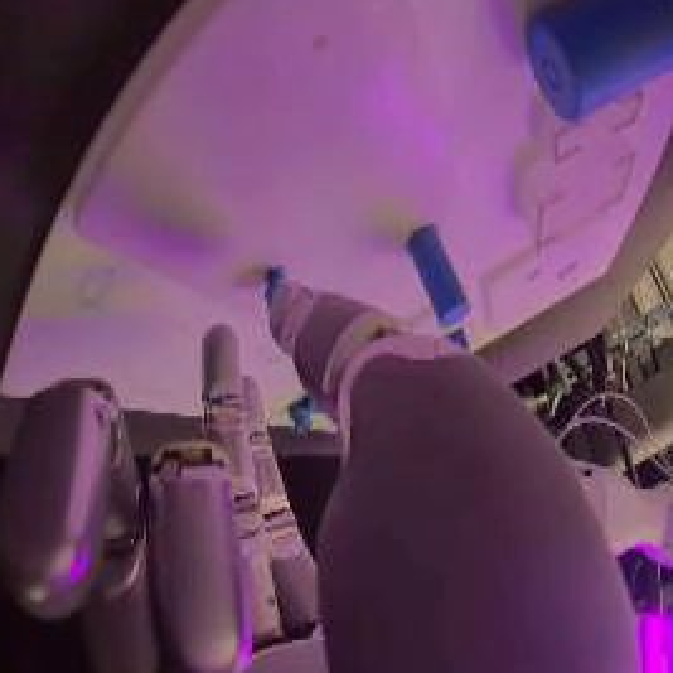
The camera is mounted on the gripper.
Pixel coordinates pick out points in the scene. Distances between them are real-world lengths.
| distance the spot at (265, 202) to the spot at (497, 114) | 10.1 cm |
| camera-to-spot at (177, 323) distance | 16.2 cm |
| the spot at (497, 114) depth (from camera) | 12.9 cm |
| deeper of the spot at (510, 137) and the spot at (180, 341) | the spot at (180, 341) |
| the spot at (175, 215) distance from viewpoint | 11.6 cm |
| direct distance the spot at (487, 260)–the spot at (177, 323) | 19.6 cm |
